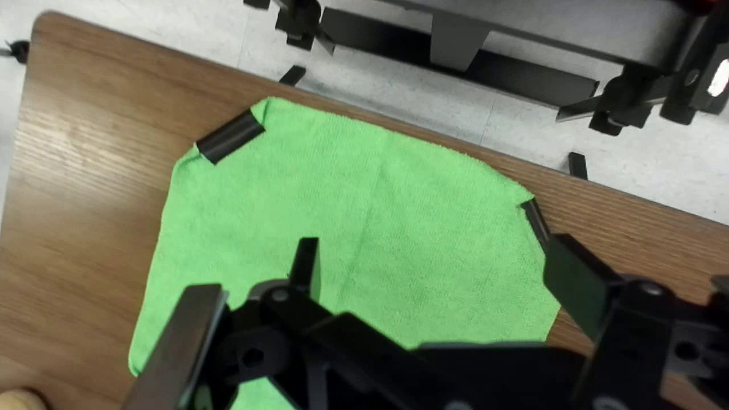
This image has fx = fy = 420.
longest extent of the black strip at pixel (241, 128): 4.8cm
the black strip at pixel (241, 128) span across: 1.9cm
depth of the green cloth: 29.8cm
